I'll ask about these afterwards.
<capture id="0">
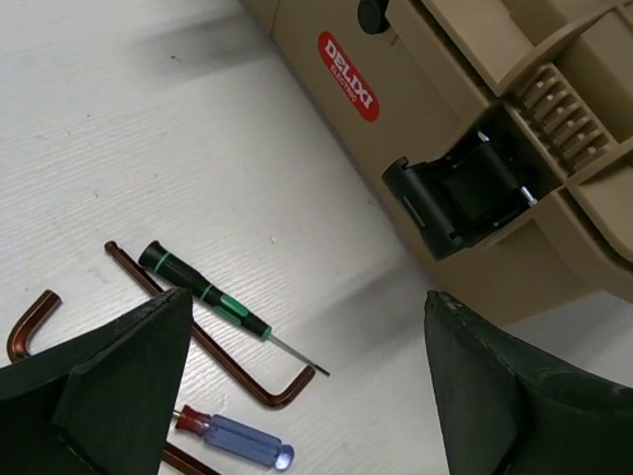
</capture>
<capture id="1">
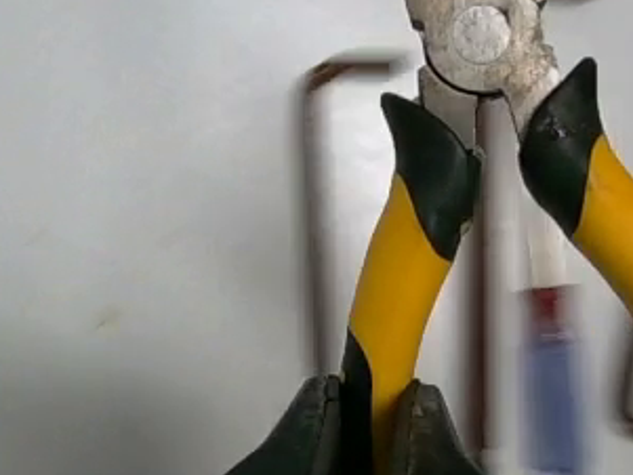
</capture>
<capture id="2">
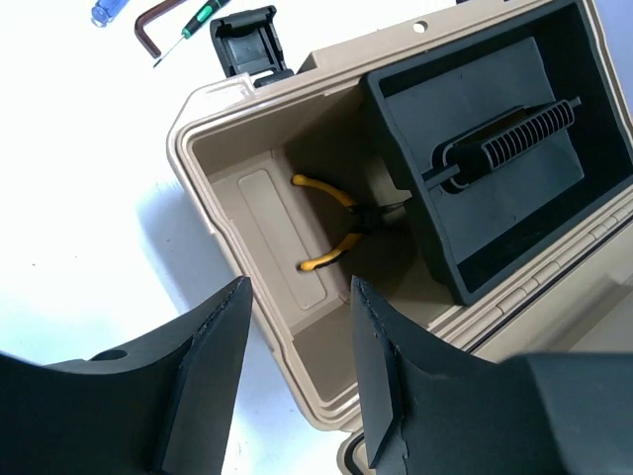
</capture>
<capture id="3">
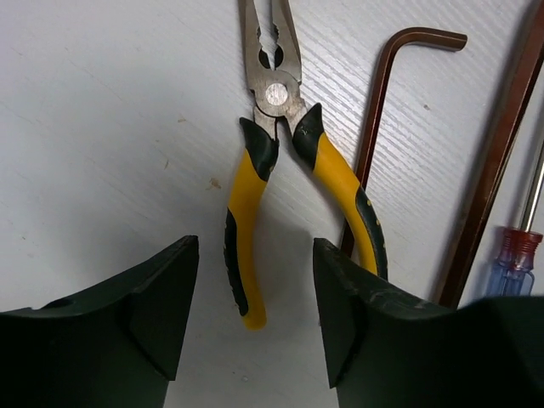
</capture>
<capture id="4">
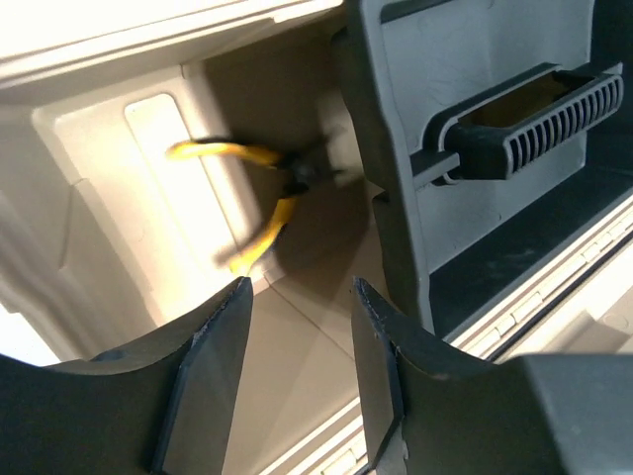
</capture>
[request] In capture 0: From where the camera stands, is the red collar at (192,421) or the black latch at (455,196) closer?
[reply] The black latch is the nearer one.
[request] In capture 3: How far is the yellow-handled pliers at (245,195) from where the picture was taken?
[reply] Somewhere near 146 mm.
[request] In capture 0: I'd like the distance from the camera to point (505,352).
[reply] Maybe 93 mm.
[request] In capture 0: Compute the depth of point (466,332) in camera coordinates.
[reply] Close to 105 mm.
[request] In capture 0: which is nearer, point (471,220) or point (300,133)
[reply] It's point (471,220).
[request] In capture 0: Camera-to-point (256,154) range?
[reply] Estimated at 400 mm.
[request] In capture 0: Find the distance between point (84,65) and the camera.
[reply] It's about 393 mm away.
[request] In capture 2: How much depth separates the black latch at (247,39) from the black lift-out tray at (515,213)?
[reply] It's 108 mm farther away.
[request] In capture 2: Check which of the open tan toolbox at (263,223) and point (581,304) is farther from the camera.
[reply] The open tan toolbox at (263,223) is the farther one.
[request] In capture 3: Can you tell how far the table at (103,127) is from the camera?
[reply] Approximately 152 mm.
